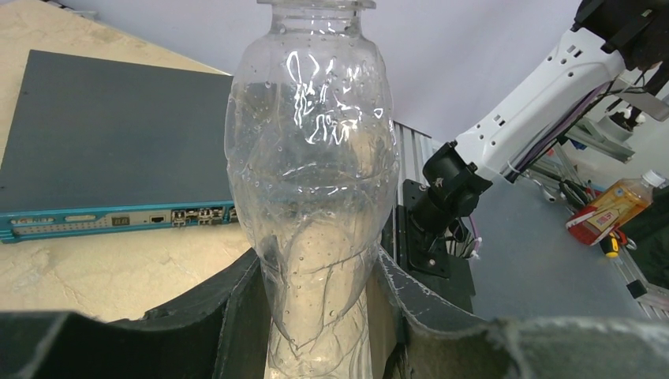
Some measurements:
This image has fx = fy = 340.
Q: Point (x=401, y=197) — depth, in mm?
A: I'd estimate 604 millimeters.
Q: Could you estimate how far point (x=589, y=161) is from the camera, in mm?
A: Around 1243 millimeters.
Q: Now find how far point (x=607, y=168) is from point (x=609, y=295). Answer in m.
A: Looks like 0.861 meters.
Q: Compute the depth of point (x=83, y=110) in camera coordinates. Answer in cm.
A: About 42.2 centimeters.
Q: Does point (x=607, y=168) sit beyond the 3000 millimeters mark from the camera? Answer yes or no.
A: No
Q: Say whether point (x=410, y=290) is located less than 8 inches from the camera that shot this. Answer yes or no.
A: Yes
